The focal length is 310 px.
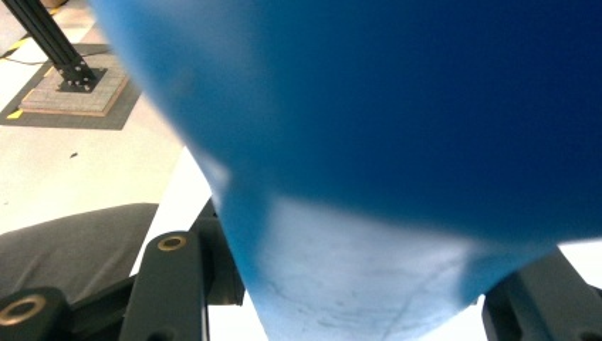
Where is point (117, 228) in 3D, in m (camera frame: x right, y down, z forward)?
(-0.231, 0.073, 0.386)

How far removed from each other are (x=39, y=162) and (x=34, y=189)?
0.438 feet

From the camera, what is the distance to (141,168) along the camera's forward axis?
46.27 inches

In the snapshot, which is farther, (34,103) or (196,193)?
(34,103)

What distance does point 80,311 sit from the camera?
6.5 cm

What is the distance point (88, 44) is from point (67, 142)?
744mm

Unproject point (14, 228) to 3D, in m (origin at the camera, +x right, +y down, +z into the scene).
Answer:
(-0.973, 0.197, 1.045)

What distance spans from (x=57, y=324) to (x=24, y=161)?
5.133ft

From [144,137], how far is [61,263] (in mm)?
1015

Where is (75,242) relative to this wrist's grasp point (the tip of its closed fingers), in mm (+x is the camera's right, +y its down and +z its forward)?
(-282, 81, 260)

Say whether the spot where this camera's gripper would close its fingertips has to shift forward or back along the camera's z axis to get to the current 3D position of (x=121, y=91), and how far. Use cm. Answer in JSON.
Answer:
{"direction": "forward", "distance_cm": 134.0}

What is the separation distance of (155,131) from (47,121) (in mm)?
504

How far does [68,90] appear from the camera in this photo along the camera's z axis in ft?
4.71

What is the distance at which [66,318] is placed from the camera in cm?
6.1

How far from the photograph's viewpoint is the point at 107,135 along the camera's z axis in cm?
128.5

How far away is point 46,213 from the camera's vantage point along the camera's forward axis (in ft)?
3.52

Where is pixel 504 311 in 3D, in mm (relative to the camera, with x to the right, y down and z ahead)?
(44, 31, 67)

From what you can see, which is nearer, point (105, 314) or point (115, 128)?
point (105, 314)

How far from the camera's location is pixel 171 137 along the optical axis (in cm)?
127.2

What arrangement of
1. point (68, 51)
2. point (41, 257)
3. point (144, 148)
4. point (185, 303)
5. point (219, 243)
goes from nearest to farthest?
point (185, 303) < point (219, 243) < point (41, 257) < point (144, 148) < point (68, 51)

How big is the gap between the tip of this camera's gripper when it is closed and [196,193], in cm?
25.0

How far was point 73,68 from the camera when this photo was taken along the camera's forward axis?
1.39 m

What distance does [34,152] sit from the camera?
1240 millimetres

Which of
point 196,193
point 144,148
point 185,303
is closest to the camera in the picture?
point 185,303

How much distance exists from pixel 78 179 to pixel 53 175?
0.11 m

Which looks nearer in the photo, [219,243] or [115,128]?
[219,243]

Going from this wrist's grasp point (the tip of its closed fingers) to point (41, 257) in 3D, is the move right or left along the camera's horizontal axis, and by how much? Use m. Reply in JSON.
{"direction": "left", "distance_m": 0.315}
